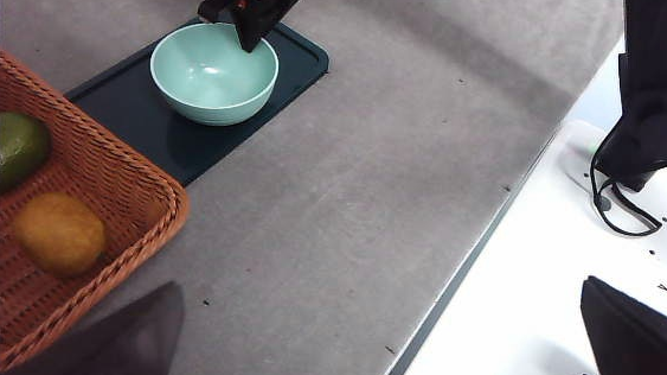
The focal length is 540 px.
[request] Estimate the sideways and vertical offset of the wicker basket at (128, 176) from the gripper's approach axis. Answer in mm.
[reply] Left: 214 mm; down: 96 mm.
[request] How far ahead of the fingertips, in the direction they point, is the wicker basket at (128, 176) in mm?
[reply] Approx. 313 mm.
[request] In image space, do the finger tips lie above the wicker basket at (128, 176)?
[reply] No.
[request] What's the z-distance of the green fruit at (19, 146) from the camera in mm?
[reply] Approx. 445 mm.
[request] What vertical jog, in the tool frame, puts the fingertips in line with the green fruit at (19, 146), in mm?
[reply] Down: 71 mm.
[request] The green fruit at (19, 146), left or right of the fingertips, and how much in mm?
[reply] Left: 302 mm.
